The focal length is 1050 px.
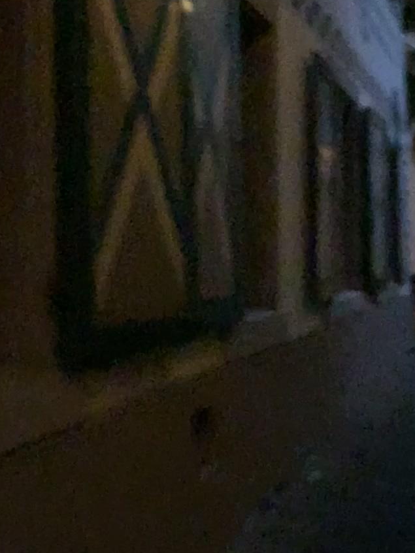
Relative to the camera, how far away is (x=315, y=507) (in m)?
4.90

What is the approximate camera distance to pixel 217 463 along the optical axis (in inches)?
175

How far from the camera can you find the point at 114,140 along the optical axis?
3091mm

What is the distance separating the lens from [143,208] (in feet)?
10.9

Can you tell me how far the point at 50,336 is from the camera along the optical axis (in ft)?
9.26

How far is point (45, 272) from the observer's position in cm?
281

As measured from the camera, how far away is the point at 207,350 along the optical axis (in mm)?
4242

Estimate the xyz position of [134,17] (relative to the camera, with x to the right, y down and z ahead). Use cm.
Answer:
(-23, -80, 325)

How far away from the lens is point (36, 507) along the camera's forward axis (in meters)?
2.72

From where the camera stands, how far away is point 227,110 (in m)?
4.35
